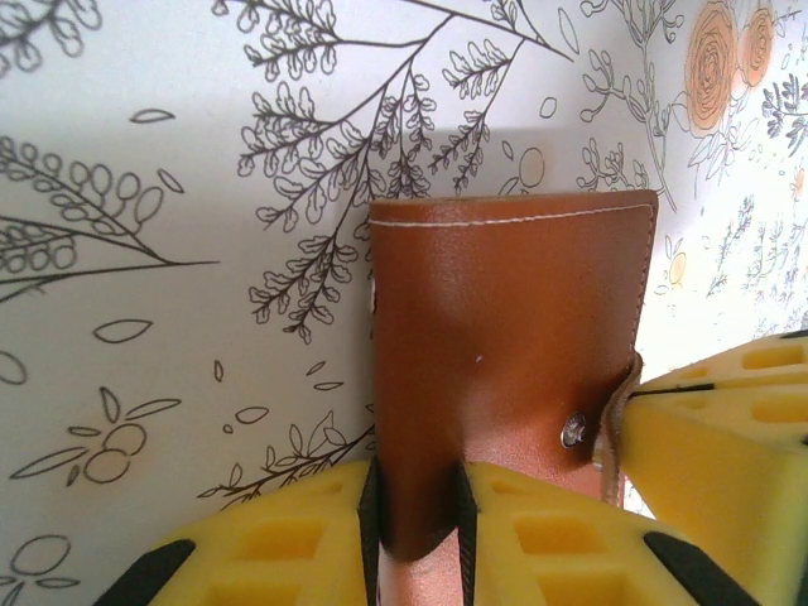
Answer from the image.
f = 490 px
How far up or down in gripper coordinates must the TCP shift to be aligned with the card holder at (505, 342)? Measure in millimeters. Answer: 27 up
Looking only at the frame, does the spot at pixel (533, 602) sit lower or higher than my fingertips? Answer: lower
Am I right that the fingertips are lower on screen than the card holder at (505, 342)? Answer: yes
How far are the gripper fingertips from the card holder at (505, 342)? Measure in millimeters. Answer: 32
